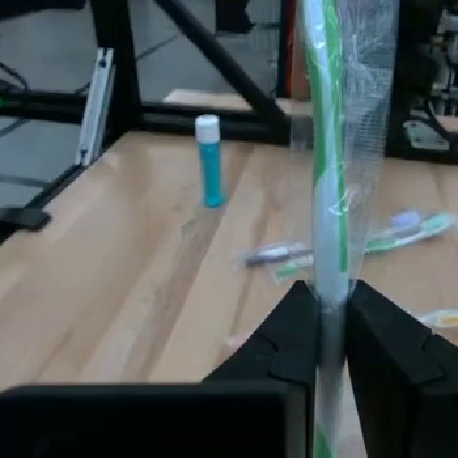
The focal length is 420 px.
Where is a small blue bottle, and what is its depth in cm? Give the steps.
Pixel: (208, 132)
Edges: (206, 115), (211, 206)
Size in pixels = sqrt((211 - 206)**2 + (206 - 115)**2) = 91 px
Actual size ~ 9.4 cm
Depth = focal length * actual size / size in pixels = 420 * 9.4 / 91 = 43.4 cm
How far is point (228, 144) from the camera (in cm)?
57.6
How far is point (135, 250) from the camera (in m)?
0.382
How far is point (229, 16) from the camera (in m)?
3.873
